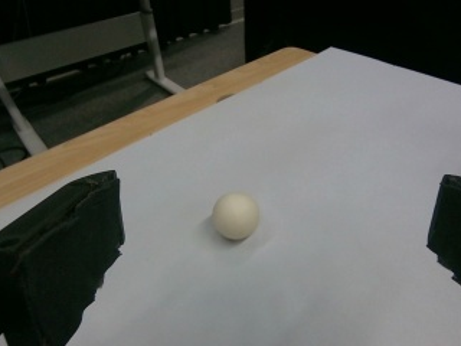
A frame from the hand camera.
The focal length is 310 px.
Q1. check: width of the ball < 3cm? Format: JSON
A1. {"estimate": false}

